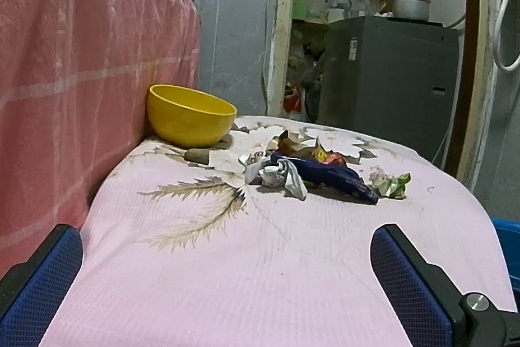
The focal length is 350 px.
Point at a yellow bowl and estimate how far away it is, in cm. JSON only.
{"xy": [190, 114], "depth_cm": 45.8}
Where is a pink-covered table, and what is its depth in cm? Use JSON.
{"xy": [249, 301], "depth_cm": 19.6}
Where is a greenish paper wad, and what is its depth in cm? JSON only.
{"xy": [390, 184], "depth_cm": 35.0}
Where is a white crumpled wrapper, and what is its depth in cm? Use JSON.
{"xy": [277, 176], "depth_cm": 33.3}
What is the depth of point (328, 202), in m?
0.328
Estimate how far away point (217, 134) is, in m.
0.492
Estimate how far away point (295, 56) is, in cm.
185.9
